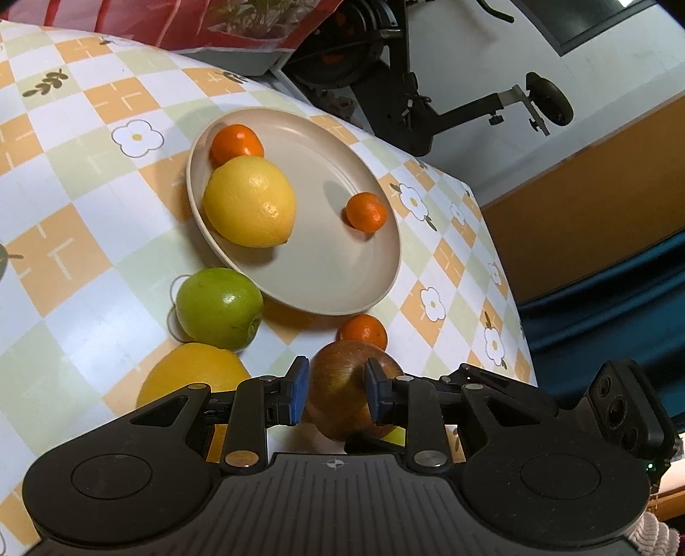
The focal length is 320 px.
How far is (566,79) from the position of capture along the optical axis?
0.81m

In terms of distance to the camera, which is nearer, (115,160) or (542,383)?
(115,160)

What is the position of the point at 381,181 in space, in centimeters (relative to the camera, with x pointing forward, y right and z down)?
(36.6, 5.5, -12.9)

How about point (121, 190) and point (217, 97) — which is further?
point (217, 97)

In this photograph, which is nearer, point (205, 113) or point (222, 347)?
point (222, 347)

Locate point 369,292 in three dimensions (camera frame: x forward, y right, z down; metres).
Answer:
(0.251, 0.027, 0.003)

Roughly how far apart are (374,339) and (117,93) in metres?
0.29

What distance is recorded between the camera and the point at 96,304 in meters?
0.14

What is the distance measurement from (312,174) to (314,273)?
0.10 metres

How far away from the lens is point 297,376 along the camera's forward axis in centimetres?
12.0

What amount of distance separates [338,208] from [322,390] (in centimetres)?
18.5

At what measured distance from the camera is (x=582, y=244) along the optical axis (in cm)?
67.3

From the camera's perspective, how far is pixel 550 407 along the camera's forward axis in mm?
182

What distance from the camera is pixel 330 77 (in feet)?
3.50

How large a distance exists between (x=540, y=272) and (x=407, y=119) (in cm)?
69.6

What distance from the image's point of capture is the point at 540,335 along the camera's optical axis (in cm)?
80.5

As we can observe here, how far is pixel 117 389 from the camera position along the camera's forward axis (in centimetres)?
13.4
